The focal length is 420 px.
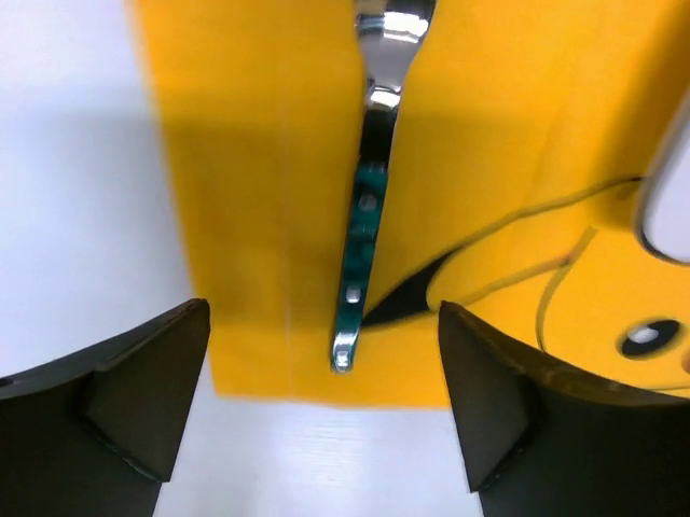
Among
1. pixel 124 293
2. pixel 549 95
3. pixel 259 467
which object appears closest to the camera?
pixel 549 95

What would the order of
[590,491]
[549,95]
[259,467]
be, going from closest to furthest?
[590,491]
[549,95]
[259,467]

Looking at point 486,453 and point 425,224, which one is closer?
point 486,453

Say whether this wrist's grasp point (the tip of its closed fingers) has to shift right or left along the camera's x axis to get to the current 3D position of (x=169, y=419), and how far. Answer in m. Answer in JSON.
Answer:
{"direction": "left", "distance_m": 0.040}

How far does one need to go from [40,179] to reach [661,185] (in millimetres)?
215

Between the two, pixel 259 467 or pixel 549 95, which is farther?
pixel 259 467

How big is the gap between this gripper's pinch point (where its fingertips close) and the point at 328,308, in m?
0.050

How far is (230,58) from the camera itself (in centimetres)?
13.2

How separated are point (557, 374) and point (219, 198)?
0.129 metres

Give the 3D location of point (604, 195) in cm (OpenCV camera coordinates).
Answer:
(10.2, -2.6, 16.0)

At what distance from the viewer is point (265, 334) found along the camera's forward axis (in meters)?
0.211

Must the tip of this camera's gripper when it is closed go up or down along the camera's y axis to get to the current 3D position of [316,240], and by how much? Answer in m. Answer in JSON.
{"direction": "up", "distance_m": 0.026}

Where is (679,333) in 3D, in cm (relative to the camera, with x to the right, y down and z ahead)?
(17.0, 3.5, 20.8)

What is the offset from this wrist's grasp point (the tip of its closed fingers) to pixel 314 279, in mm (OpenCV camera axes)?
(-5, -9, 38)

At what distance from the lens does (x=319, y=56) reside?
0.132 metres

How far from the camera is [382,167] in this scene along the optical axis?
149 mm

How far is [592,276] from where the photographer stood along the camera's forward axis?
185mm

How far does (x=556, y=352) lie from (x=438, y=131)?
0.461ft

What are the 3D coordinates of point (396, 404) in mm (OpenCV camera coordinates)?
(35, 83, 246)

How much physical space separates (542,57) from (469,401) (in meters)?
0.107

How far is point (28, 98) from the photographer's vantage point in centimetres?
14.1

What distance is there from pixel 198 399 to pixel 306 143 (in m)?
0.172

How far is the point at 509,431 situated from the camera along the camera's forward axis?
86 millimetres

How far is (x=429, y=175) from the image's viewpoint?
0.513 ft

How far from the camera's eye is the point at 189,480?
0.314m

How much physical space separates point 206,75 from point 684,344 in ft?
0.829

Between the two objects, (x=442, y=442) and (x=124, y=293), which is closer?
(x=124, y=293)
